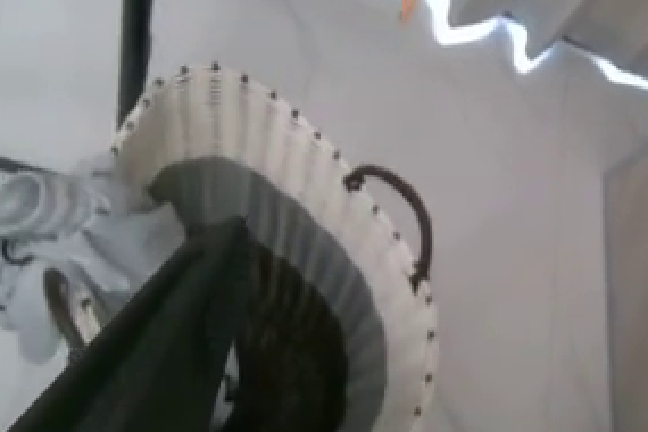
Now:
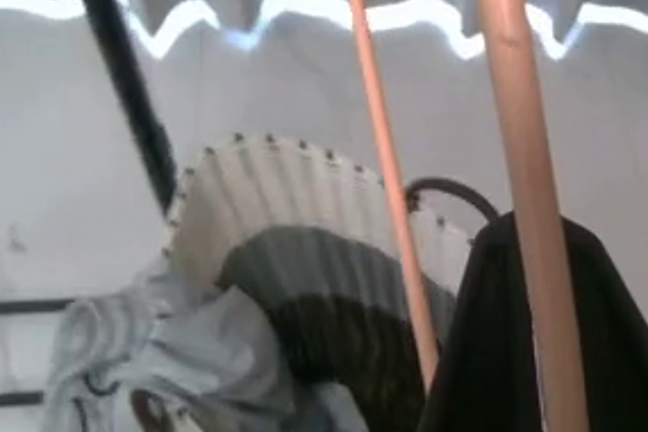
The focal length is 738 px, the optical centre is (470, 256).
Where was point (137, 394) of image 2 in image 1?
[50, 273]
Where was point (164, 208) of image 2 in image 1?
[126, 107]
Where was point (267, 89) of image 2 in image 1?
[244, 17]
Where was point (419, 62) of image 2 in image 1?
[396, 44]
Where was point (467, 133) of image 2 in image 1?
[418, 125]
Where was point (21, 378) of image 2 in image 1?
out of view
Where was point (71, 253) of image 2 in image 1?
out of view
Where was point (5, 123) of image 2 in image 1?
out of view
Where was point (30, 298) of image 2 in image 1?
out of view
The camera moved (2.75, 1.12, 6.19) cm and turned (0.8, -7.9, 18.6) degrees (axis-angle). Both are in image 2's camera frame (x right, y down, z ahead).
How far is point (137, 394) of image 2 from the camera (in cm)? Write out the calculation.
Same point in image 1: (50, 273)
Lens distortion: small
With the camera's turn undone = (50, 273) rotated by (-0.8, 7.9, -18.6) degrees = (200, 391)
Shift in x = 200 - 137 = 63 px
Pixels from centre = 200 - 470 = -270 px
Depth = (focal length · move right - pixels from centre · move ahead) / shift = (738 · 2.75 - (-270) · 6.19) / 63 = (2029.5 - (-1671.3)) / 63 = 3700.8 / 63 = 58.7 cm
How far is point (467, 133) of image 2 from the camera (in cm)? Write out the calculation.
Same point in image 1: (418, 125)
Lens distortion: small
With the camera's turn undone = (418, 125) rotated by (-0.8, 7.9, -18.6) degrees = (481, 143)
Shift in x = 481 - 467 = 14 px
Pixels from centre = 481 - 470 = 11 px
Depth = (focal length · move right - pixels from centre · move ahead) / shift = (738 · 2.75 - 11 · 6.19) / 14 = (2029.5 - 68.09) / 14 = 1961.41 / 14 = 140.1 cm
